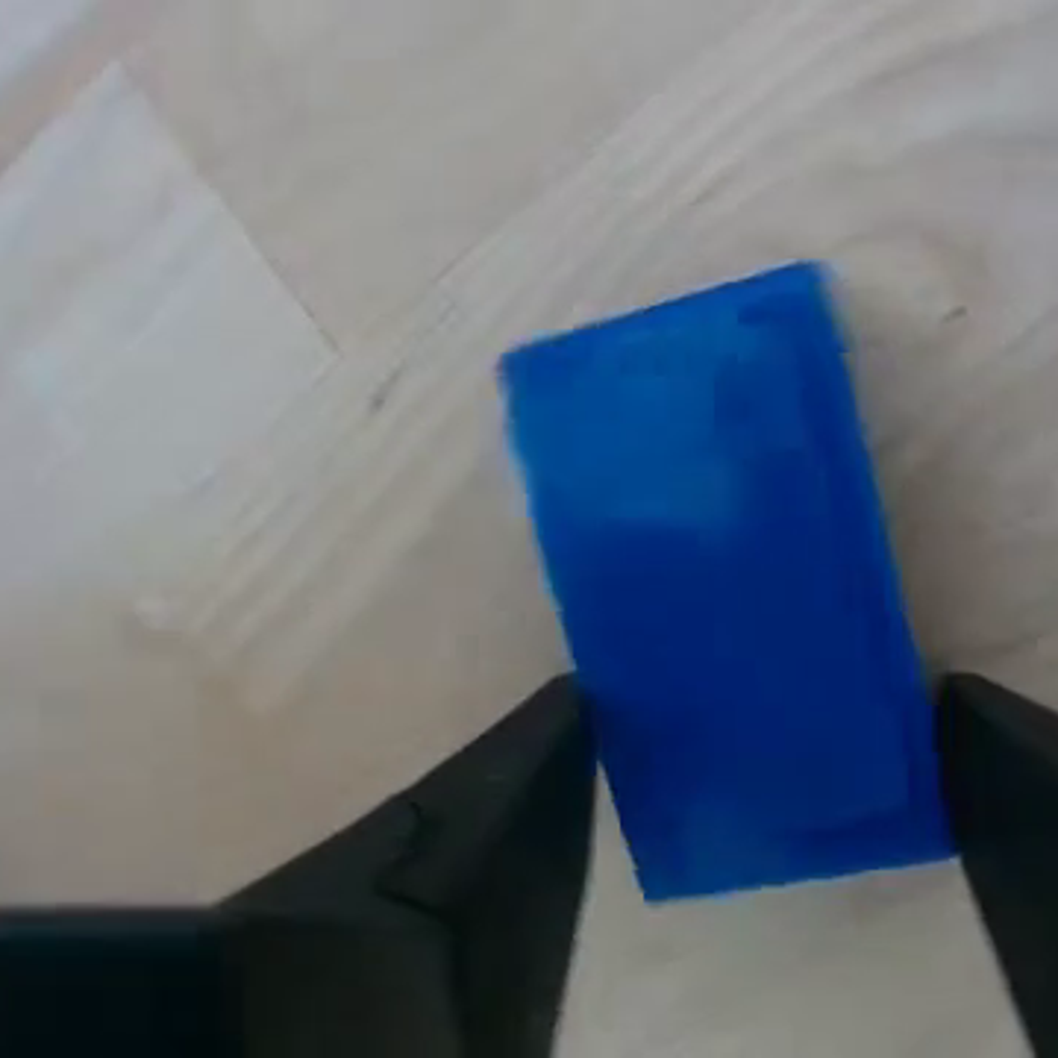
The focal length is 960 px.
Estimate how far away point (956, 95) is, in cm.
9.7
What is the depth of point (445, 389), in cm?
11.2
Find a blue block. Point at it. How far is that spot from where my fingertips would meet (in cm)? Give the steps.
Where the fingertips would meet: pixel (762, 706), depth ≈ 11.0 cm
Blue block: pixel (727, 574), depth ≈ 9.3 cm
Ahead = object depth - fingertip depth = 9.3 - 11.0 = -1.7 cm
Right of the fingertips ≈ -0.5 cm
Down from the fingertips ≈ -1.6 cm
Distance = sqrt(ahead^2 + right^2 + down^2) = sqrt((-1.7)^2 + (-0.5)^2 + (-1.6)^2) = 2.4 cm
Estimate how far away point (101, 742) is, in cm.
13.0
